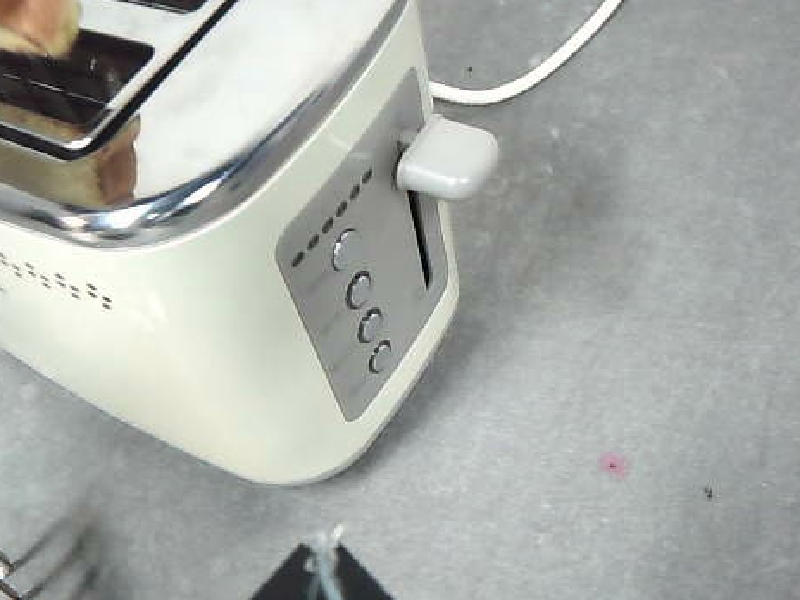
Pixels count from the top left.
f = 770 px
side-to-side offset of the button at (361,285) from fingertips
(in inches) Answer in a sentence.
To be in line with the button at (361,285), the fingertips should slide 0.4 inches to the right.

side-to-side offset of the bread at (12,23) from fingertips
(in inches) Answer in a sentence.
To be in line with the bread at (12,23), the fingertips should slide 3.2 inches to the left.

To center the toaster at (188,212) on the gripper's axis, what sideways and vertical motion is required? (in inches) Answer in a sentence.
In the end effector's frame, pointing the fingers straight at the toaster at (188,212) calls for a shift of 1.5 inches to the left and 1.8 inches up.

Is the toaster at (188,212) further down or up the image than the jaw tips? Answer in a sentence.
The toaster at (188,212) is further up in the image.

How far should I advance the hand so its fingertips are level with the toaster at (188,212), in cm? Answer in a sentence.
In the pointing direction, the distance still to close between the jaws and the toaster at (188,212) is 9.8 centimeters.

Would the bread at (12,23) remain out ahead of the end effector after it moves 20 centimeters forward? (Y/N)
N

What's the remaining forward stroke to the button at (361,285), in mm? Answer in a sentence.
Along the gripper's pointing direction, the button at (361,285) lies ahead of the fingertips by 156 millimeters.

